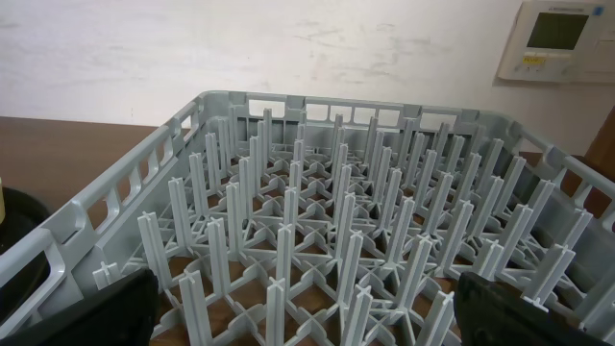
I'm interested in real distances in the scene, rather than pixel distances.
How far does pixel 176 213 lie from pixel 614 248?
0.418 m

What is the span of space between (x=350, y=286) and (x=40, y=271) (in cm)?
27.4

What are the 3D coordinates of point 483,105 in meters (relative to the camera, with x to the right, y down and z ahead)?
(0.343, -0.128, 0.593)

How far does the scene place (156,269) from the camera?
10.12 inches

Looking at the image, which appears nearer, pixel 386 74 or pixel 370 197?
pixel 370 197

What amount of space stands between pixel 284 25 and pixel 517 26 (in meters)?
0.393

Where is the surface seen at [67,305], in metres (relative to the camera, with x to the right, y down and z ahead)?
(-0.175, 0.098, 0.228)

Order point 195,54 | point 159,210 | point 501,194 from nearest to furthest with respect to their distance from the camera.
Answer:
point 159,210 → point 501,194 → point 195,54

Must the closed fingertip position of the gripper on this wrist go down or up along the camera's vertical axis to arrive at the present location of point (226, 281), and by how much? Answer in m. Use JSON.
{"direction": "down", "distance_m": 0.059}

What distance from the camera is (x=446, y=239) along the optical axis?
0.307 metres

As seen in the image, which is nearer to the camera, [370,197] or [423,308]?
[423,308]

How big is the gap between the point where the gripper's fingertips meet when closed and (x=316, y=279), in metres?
0.208

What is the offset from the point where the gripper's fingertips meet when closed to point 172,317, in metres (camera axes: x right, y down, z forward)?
(-0.105, 0.081, 0.152)

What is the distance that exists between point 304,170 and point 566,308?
1.090 feet

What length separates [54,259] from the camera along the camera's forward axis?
21.4cm

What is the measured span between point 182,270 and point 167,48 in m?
0.422

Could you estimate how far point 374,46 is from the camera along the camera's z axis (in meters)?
0.545

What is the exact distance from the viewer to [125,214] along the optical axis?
0.289 metres

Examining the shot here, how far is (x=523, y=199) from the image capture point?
1.391 feet

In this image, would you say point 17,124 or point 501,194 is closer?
point 501,194

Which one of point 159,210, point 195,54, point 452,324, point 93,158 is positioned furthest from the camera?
point 195,54

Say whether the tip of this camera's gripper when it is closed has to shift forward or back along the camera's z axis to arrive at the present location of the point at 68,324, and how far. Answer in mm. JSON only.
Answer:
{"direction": "back", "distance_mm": 33}

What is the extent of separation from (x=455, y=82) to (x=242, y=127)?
0.397 m

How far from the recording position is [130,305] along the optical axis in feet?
0.265

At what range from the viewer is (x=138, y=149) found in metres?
0.314

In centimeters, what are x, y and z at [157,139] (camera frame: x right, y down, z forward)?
(-16.3, -3.5, 34.3)

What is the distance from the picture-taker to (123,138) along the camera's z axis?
56.3 cm
